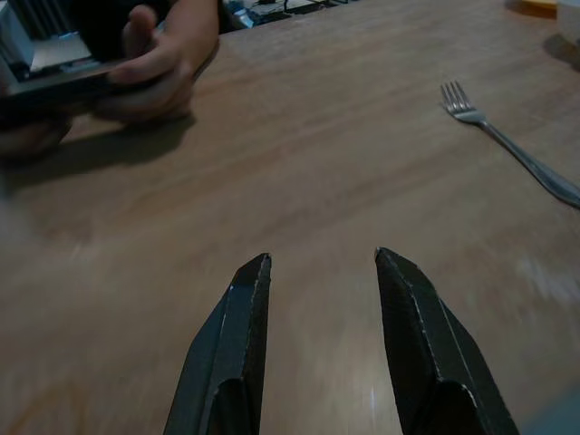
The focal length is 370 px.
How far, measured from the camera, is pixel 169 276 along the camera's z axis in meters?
0.204

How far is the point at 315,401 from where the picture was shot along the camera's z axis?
0.147 m

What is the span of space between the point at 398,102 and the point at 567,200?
0.156 metres

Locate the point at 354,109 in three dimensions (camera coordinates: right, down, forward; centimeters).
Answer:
(5.4, -9.5, 32.6)

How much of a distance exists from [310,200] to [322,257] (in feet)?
0.161

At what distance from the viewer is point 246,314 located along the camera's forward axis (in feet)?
0.245

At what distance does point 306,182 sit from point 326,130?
0.070 metres

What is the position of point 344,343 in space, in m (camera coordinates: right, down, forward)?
(0.023, 0.056, 0.164)

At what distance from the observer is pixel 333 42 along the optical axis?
1.507 feet

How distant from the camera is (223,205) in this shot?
245 mm

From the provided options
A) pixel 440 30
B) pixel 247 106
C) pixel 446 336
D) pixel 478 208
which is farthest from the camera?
pixel 440 30

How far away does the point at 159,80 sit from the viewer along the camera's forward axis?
320 mm

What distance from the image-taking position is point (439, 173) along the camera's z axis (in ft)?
0.813

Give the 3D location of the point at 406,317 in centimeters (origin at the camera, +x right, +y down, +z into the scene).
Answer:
(2.4, 2.1, 7.8)

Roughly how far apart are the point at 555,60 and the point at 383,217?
1.015 feet

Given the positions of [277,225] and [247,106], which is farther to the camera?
[247,106]

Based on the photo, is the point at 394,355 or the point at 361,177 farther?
the point at 361,177

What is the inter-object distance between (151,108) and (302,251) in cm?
20.5

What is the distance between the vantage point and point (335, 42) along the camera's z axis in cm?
45.9

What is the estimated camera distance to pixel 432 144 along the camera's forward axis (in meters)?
0.274

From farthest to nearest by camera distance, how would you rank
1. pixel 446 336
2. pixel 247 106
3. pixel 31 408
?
pixel 247 106 > pixel 31 408 > pixel 446 336

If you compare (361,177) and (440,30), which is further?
(440,30)

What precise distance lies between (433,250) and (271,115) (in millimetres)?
194
